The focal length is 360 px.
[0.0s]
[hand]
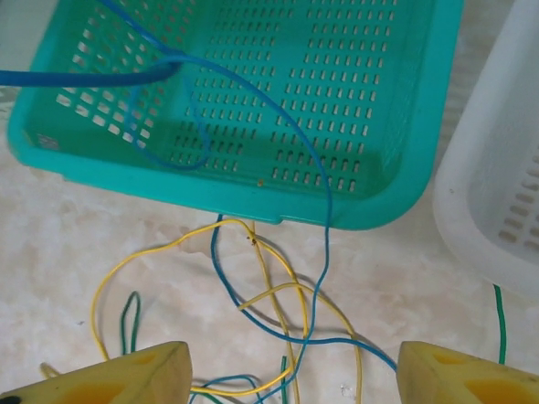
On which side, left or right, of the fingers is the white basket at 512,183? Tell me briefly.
The answer is right.

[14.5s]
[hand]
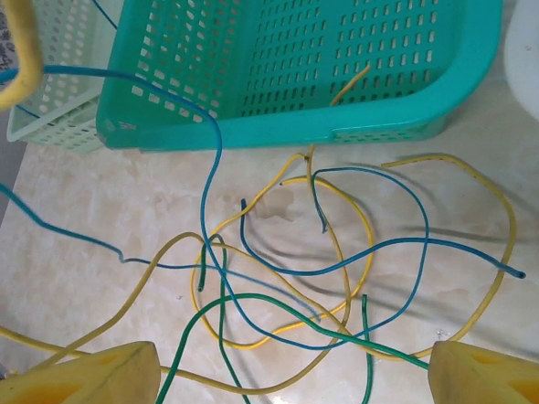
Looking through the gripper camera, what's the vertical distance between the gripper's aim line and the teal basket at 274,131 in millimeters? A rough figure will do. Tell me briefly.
About 36 mm up.

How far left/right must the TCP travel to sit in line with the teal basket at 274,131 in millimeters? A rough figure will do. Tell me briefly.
My estimate is 9 mm to the left.

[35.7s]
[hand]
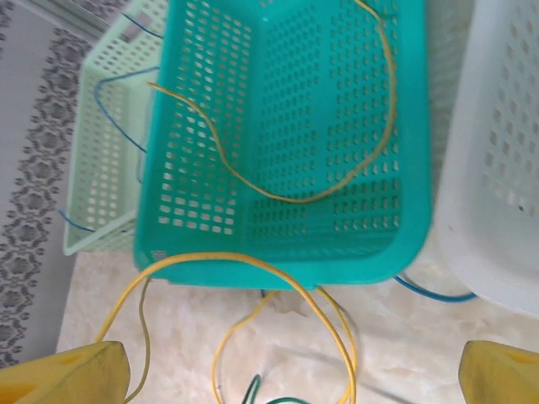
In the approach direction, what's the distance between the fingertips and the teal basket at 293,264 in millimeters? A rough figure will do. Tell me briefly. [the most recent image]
Close to 105 mm.

